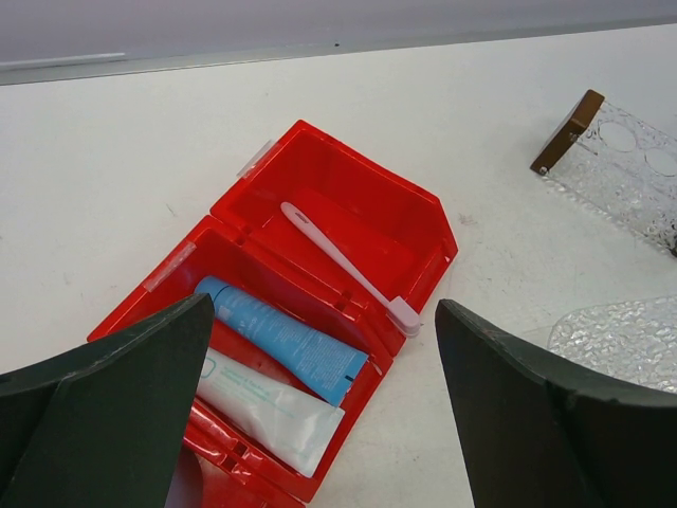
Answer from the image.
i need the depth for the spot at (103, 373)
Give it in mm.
82 mm
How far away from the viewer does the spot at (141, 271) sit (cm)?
37.0 cm
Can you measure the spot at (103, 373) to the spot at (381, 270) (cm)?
31.3 cm
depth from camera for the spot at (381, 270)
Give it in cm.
38.2 cm
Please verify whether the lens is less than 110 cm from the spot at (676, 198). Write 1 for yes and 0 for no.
1
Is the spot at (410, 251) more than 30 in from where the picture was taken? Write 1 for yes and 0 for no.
0
